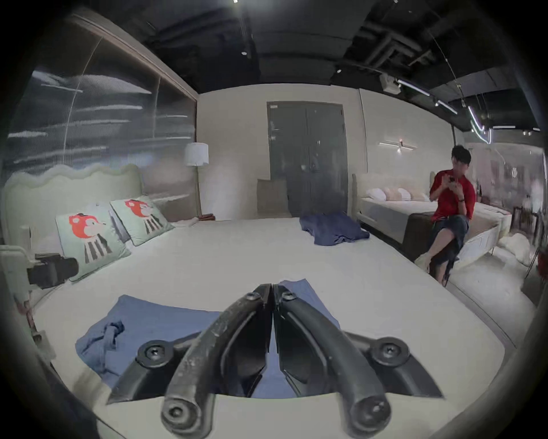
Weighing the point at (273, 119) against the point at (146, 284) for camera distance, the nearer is the point at (146, 284).
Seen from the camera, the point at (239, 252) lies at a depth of 0.72 metres.
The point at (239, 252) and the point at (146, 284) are 0.42 metres apart.
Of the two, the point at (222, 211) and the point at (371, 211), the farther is the point at (222, 211).
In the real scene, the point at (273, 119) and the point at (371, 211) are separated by 2.28 metres, point to point.
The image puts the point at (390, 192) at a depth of 2.26 metres.
